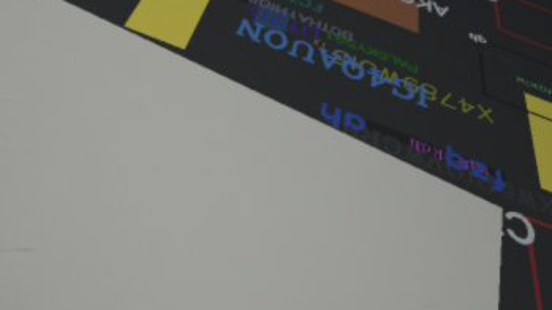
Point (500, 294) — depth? 16.6 inches
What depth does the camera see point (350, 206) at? 16.8 inches
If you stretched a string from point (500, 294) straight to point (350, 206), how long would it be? 4.1 inches
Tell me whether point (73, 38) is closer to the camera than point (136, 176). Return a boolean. false
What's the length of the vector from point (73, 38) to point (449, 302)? 11.5 inches
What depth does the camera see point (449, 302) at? 15.8 inches
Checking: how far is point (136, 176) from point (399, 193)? 6.9 inches
